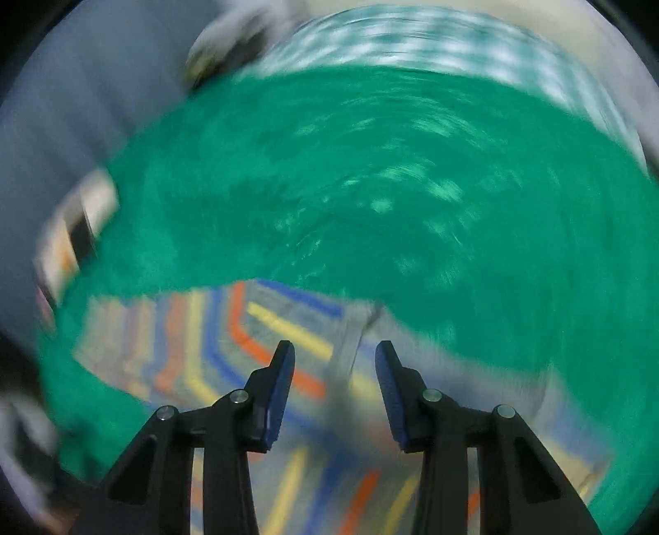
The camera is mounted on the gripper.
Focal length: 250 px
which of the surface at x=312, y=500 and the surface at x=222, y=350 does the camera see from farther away the surface at x=222, y=350
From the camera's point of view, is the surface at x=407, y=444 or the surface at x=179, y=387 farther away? the surface at x=179, y=387
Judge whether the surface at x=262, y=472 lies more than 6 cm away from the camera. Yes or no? yes
